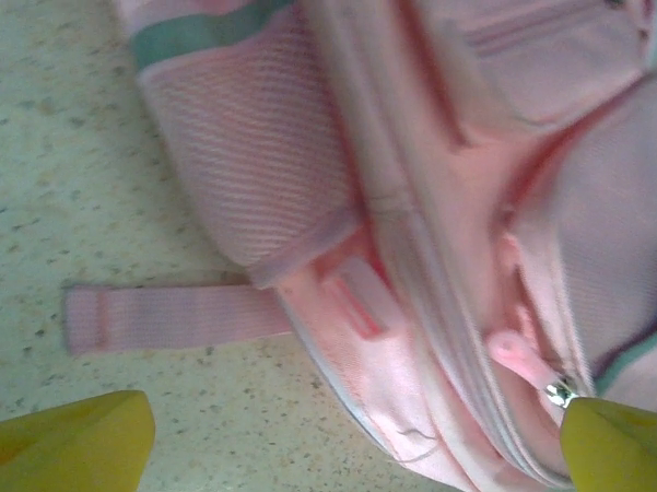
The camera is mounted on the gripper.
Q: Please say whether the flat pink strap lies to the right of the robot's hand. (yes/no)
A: no
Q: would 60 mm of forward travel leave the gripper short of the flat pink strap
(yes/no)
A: yes
